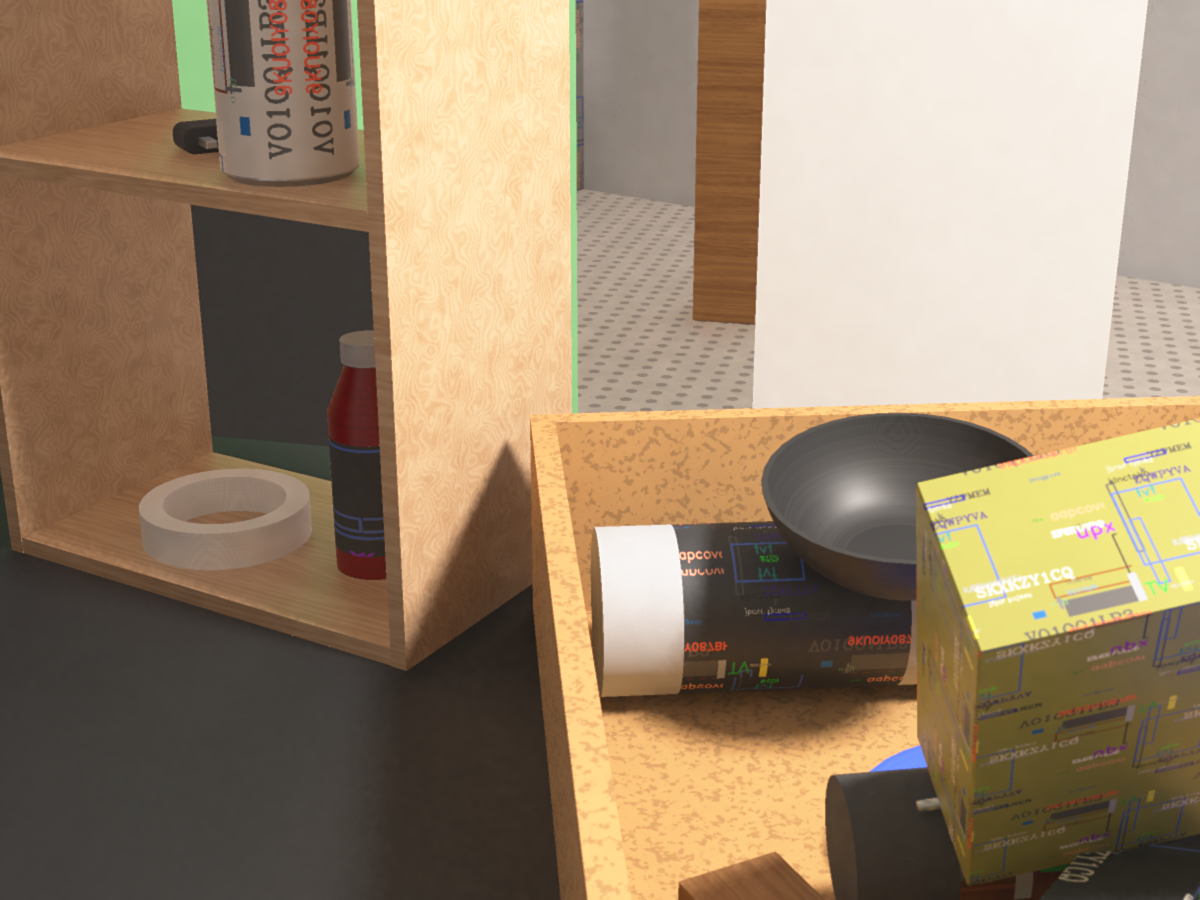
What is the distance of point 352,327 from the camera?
215.3 cm

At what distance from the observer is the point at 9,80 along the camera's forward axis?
3.200 ft

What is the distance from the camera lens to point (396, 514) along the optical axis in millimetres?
876

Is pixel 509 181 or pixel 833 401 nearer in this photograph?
pixel 509 181

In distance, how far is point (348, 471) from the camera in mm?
968

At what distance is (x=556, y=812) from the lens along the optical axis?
29.05 inches

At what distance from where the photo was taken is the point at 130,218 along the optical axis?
1.077 metres

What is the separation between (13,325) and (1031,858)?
68.8cm

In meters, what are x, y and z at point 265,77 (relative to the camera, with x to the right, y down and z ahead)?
(-0.170, -0.189, 0.850)

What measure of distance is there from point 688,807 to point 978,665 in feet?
1.009

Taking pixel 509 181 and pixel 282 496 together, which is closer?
pixel 509 181

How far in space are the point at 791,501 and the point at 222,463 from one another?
0.483 metres

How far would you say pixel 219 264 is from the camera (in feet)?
7.107

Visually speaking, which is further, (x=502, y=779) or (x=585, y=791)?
(x=502, y=779)

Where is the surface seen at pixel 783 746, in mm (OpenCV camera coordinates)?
(91, 147, 830)

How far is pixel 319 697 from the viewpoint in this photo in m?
0.882

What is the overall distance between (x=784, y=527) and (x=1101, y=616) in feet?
0.985

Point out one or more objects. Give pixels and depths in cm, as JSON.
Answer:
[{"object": "bowl", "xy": [870, 491], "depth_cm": 86.8}]
